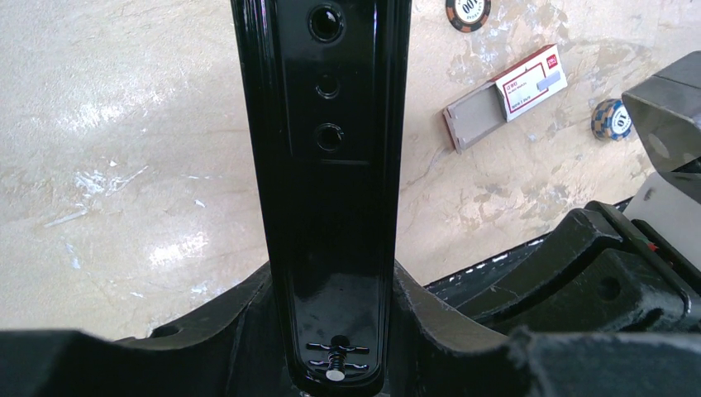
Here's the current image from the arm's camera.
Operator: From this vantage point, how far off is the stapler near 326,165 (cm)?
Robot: 8.5 cm
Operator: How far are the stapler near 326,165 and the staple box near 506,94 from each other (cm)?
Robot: 26.3 cm
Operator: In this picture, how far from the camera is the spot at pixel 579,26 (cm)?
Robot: 31.5 cm
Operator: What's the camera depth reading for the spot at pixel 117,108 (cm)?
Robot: 22.2 cm
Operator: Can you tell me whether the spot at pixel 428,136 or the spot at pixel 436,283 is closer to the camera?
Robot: the spot at pixel 428,136
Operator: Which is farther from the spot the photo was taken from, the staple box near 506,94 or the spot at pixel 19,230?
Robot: the staple box near 506,94
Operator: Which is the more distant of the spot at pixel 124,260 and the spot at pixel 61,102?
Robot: the spot at pixel 124,260
